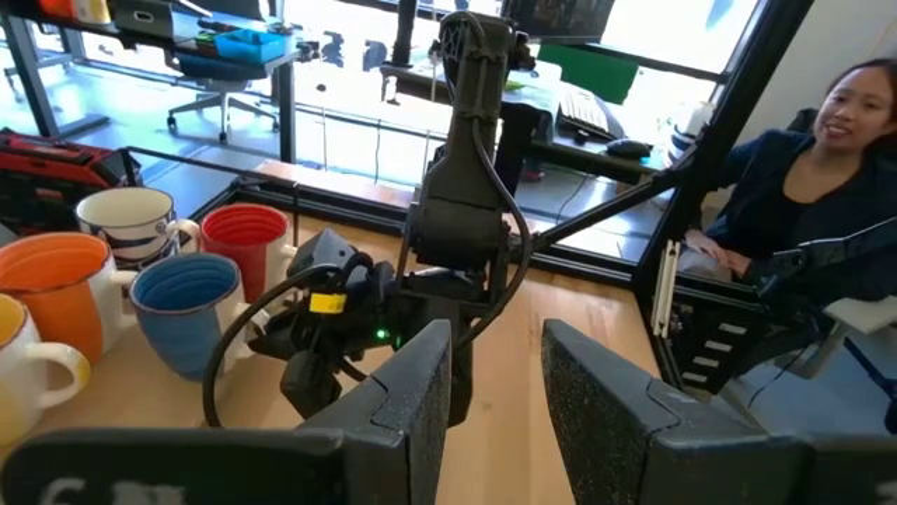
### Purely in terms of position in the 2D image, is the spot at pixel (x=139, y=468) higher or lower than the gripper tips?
Lower.

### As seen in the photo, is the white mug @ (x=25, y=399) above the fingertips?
No.

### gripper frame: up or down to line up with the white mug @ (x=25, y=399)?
Down.

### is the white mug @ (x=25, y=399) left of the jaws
Yes.

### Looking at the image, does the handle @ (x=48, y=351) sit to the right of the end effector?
No.

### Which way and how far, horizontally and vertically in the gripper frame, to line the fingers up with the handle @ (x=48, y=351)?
Left by 31.5 cm, then down by 12.6 cm.

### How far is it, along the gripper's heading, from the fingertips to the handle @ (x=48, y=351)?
19.6 cm.

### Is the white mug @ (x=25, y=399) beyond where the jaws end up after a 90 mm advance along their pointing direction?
Yes.

